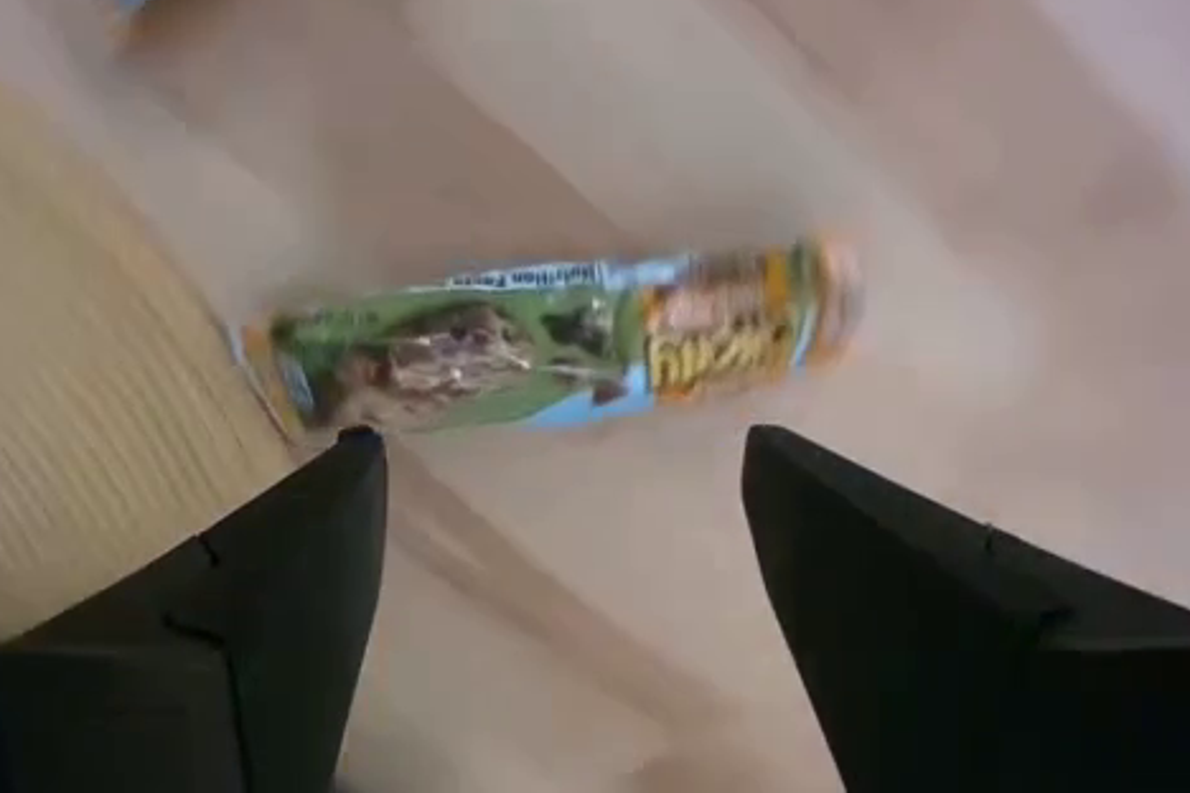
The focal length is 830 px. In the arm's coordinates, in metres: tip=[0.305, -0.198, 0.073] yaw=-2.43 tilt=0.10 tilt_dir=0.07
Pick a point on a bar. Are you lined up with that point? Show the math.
Bar: pixel (563, 349)
Spot straight below the gripper: (582, 337)
Gap right in the picture ≈ -0.004 m
Gap up in the picture ≈ -0.003 m
Picture right, in the arm's axes = (cos(yaw), sin(yaw)) = (cos(-2.43), sin(-2.43)) = (-0.757, -0.653)
Picture up, in the arm's axes = (-sin(yaw), cos(yaw)) = (0.653, -0.757)
Move = gap right · picture right + gap up · picture up = -0.004 · (-0.757, -0.653) + (-0.003) · (0.653, -0.757) = (0.001, 0.005) m
Target = tip + move = (0.305, -0.198) + (0.001, 0.005) = (0.306, -0.193) m
Length of the move = √(0.001² + 0.005²) = 0.005 m
Lined up (within 0.02 m)? 0.005 < 0.02, so yes
